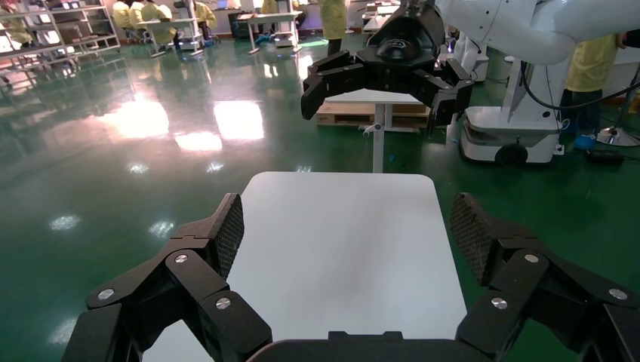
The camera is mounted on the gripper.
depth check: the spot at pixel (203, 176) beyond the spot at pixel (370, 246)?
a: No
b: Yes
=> b
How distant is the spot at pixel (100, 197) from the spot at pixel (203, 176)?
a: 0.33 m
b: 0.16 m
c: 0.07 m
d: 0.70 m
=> d
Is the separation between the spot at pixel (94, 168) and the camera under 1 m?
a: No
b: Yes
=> a
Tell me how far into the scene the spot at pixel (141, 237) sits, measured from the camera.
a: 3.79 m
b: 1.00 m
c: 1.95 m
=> c
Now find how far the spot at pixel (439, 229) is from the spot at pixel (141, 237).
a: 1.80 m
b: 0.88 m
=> a
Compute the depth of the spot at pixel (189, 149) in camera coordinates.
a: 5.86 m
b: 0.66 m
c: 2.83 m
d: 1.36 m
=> c
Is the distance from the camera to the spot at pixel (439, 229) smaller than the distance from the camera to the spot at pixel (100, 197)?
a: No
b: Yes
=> b
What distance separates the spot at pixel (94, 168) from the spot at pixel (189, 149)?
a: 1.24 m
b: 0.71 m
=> b
